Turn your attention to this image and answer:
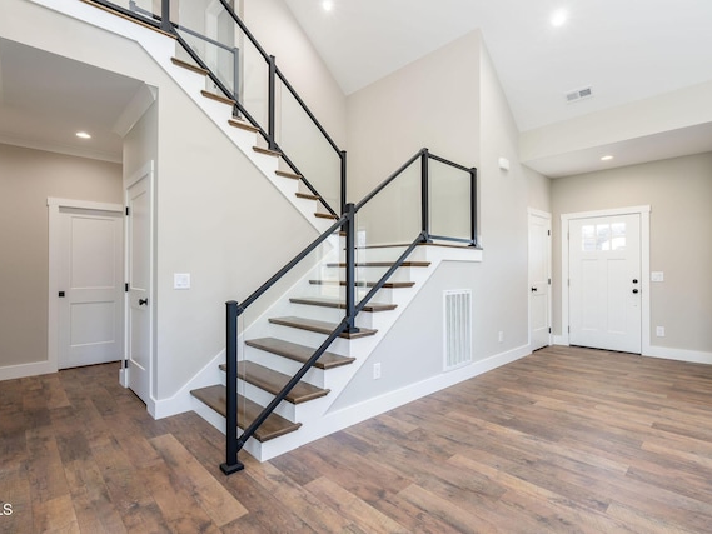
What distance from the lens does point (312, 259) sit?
329 cm

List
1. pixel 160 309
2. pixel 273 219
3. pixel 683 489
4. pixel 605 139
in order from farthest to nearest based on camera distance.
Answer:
pixel 605 139
pixel 273 219
pixel 160 309
pixel 683 489

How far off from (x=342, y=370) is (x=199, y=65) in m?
2.92

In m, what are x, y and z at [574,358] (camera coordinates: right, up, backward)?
(2.87, -1.20, -5.25)

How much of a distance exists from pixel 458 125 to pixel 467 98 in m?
0.30

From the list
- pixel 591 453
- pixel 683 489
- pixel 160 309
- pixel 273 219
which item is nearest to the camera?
pixel 683 489

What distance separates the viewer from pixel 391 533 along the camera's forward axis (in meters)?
1.75

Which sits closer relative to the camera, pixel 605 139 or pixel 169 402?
pixel 169 402

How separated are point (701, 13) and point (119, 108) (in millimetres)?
5229

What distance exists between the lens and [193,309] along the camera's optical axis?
3219 mm

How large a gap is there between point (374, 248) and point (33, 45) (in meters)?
2.78

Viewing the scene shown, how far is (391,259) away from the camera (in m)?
3.67

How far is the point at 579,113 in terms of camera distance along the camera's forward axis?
475 centimetres

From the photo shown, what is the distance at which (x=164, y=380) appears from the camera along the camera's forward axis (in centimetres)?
307

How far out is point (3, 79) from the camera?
112 inches

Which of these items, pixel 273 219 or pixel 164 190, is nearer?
pixel 164 190

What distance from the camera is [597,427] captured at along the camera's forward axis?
296cm

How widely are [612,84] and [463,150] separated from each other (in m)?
1.69

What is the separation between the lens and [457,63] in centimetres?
457

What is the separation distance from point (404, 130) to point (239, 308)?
146 inches

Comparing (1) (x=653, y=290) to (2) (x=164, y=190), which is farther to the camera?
(1) (x=653, y=290)

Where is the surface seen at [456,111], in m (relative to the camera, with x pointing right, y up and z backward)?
(1.15, 1.80, -4.58)

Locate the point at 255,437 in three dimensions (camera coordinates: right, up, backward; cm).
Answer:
(-62, -104, -239)
